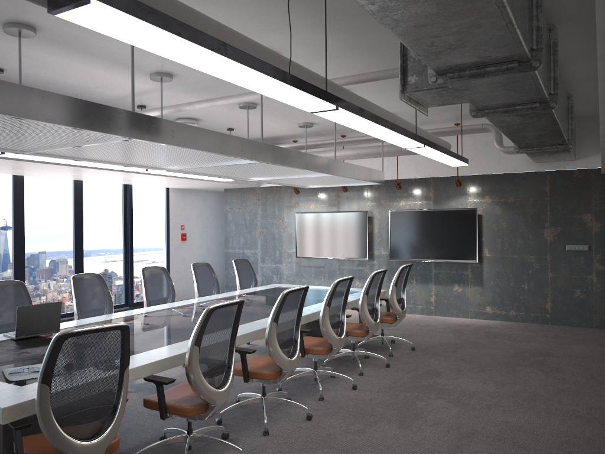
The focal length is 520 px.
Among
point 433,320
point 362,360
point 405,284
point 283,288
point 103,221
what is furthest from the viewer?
point 103,221

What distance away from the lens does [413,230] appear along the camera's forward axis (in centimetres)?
965

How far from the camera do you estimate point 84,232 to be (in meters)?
9.86

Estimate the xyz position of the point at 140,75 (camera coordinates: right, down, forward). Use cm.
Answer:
(-180, -168, 582)

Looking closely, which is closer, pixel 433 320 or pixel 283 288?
pixel 283 288

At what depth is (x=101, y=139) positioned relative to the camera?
3.87 m

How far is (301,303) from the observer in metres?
4.59

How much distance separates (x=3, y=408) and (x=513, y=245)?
26.5 ft

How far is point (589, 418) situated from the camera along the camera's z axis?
447 centimetres

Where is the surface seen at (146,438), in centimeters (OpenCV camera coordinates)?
(-123, 167, 414)

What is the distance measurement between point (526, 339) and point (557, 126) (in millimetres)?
3449

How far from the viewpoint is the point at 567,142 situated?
21.5 feet

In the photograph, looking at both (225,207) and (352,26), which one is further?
(225,207)

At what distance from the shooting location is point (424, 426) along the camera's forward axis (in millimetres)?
4323

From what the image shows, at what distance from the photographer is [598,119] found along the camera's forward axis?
8.27 m

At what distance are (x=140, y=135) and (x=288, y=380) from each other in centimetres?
286

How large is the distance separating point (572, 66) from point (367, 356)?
4045 millimetres

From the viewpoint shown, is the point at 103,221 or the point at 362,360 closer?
the point at 362,360

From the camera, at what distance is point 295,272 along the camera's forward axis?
11052 millimetres

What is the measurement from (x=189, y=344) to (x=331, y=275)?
731 centimetres

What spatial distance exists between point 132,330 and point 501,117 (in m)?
3.93

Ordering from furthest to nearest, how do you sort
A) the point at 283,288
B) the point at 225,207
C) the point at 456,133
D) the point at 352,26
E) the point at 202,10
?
the point at 225,207 > the point at 456,133 > the point at 283,288 > the point at 352,26 > the point at 202,10

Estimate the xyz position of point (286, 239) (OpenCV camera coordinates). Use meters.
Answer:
(-0.35, 0.26, 11.16)
